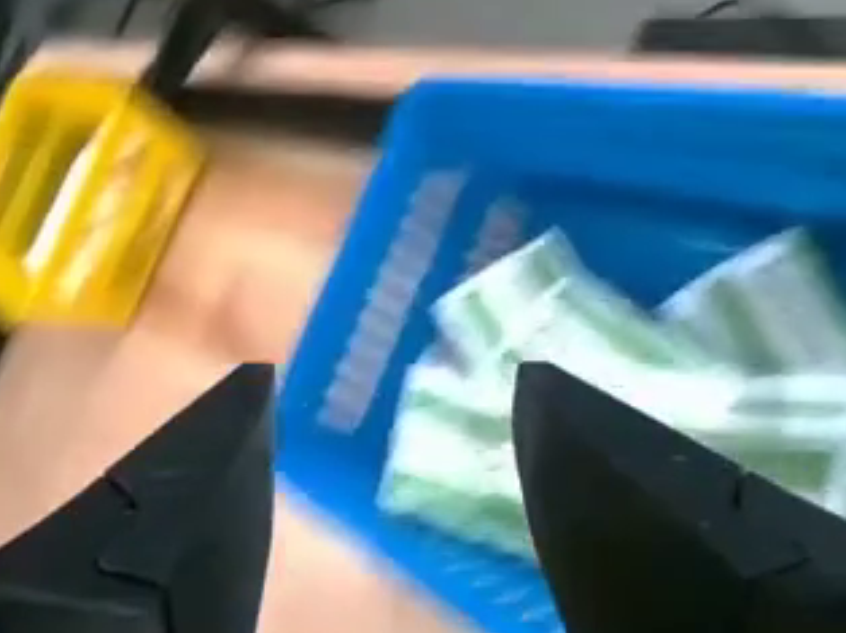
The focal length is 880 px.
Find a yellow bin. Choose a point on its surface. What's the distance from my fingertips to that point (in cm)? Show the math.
Where the fingertips would meet: at (408, 395), depth: about 10.9 cm
Yellow bin: at (95, 208), depth: about 38.3 cm
Forward = object depth - fingertip depth = 38.3 - 10.9 = 27.4 cm
Right of the fingertips: about -11.0 cm
Down from the fingertips: about -3.5 cm
Distance = sqrt(forward^2 + right^2 + down^2) = sqrt(27.4^2 + (-11.0)^2 + (-3.5)^2) = 29.7 cm
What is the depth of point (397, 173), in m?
0.233
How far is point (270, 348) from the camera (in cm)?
33.2
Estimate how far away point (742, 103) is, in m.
0.163
